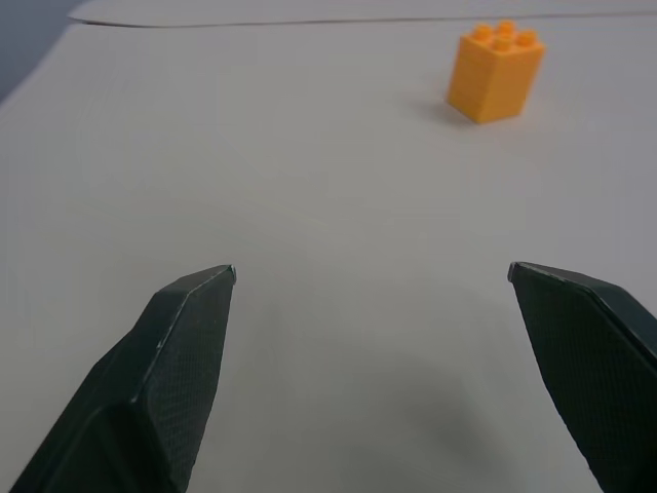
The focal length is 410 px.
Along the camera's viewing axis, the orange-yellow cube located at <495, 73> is 19 cm out.
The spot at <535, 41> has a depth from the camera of 19 cm.
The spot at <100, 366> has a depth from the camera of 6 cm.
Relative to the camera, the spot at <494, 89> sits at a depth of 19 cm.
